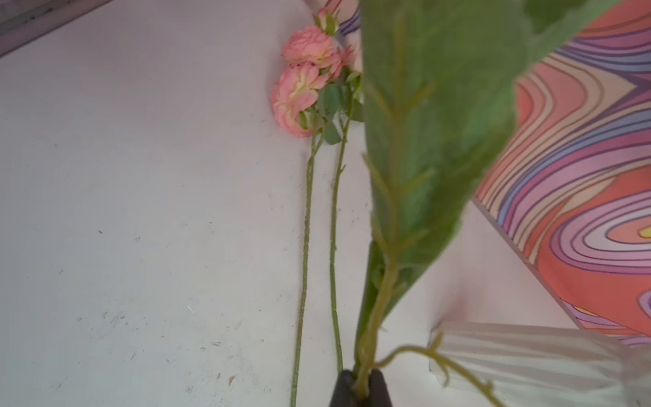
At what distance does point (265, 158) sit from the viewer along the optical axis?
14.51 inches

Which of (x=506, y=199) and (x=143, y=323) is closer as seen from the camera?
(x=143, y=323)

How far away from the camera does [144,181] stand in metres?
0.308

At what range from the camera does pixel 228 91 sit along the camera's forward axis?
0.368 metres

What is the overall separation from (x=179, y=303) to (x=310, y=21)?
382mm

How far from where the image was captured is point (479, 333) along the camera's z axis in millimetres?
355

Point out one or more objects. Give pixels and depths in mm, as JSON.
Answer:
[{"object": "pink-headed stems", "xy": [296, 96], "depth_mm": 360}, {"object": "white ribbed vase", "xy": [533, 374], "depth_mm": 283}]

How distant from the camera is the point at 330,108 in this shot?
0.401m

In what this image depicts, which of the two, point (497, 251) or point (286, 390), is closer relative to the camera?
point (286, 390)

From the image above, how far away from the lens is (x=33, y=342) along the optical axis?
249mm

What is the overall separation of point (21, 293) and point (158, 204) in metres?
0.109

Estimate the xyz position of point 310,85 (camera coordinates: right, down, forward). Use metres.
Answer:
(-0.015, -0.126, 0.364)

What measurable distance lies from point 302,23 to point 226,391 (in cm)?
43.3

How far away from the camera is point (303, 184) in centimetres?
38.3

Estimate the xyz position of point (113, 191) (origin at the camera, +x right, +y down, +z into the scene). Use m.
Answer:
(-0.185, -0.009, 0.295)

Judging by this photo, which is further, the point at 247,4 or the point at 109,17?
the point at 247,4

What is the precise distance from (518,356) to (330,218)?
0.251 m

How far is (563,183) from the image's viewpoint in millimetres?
465
